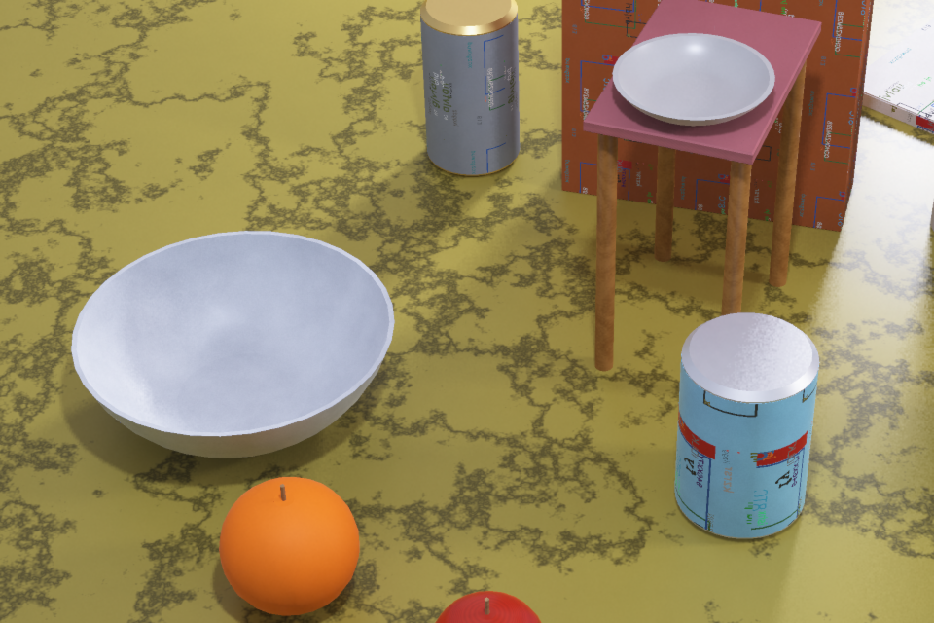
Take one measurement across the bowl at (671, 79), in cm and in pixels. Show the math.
Real size: about 9.0 cm
Edges: (613, 79), (774, 79)
Size in pixels = 774 - 613 = 161 px
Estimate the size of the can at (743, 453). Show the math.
Real size: about 12.6 cm
Edges: (738, 538), (753, 313)
Size in pixels = sqrt((753 - 738)^2 + (538 - 313)^2) = 225 px
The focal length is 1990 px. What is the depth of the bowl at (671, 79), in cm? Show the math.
Depth = focal length * real size / size in pixels = 1990 * 9.0 / 161 = 111.2 cm
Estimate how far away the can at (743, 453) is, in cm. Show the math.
Depth = focal length * real size / size in pixels = 1990 * 12.6 / 225 = 111.4 cm
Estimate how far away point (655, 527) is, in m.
1.129
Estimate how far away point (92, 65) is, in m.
1.531
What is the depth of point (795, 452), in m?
1.085
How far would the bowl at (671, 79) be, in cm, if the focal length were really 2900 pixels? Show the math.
Depth = focal length * real size / size in pixels = 2900 * 9.0 / 161 = 162.1 cm
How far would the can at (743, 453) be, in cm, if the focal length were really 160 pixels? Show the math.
Depth = focal length * real size / size in pixels = 160 * 12.6 / 225 = 9.0 cm
